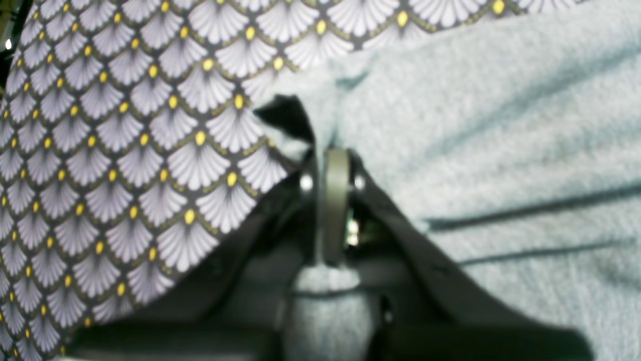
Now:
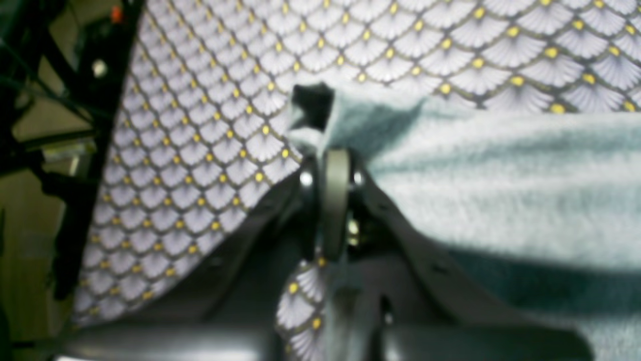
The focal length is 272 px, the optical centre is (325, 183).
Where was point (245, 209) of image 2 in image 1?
[167, 269]
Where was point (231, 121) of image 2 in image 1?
[142, 124]
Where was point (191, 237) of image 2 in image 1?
[89, 305]
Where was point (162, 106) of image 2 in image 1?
[41, 93]
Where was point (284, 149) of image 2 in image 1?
[225, 176]
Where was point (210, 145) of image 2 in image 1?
[112, 161]
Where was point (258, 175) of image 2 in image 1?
[185, 215]
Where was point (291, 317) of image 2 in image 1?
out of view
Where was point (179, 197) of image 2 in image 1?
[69, 241]
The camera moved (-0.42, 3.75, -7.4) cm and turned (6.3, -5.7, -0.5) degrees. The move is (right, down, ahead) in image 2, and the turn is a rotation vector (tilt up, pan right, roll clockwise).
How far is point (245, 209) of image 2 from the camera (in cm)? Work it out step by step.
Same point in image 1: (167, 269)
Lens distortion: small
Corrected for the turn = (167, 269) rotated by (-6.3, 5.7, 0.5) degrees = (195, 296)
Disparity in y = 296 - 209 = 87 px
Pixels from centre = 296 - 183 = 113 px
Depth = (focal length * move down - pixels from centre * move ahead) / disparity = (272 * 3.75 - 113 * (-7.4)) / 87 = (1020 - (-836.2)) / 87 = 1856.2 / 87 = 21.3 cm
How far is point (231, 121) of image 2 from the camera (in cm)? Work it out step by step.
Same point in image 1: (142, 124)
Lens distortion: small
Corrected for the turn = (142, 124) rotated by (-6.3, 5.7, 0.5) degrees = (182, 156)
Disparity in x = 182 - 231 = -49 px
Pixels from centre = 182 - 325 = -143 px
Depth = (focal length * move right - pixels from centre * move ahead) / disparity = (272 * (-0.42) - (-143) * (-7.4)) / (-49) = (-114.24 - 1058.2) / (-49) = -1172.44 / (-49) = 23.9 cm
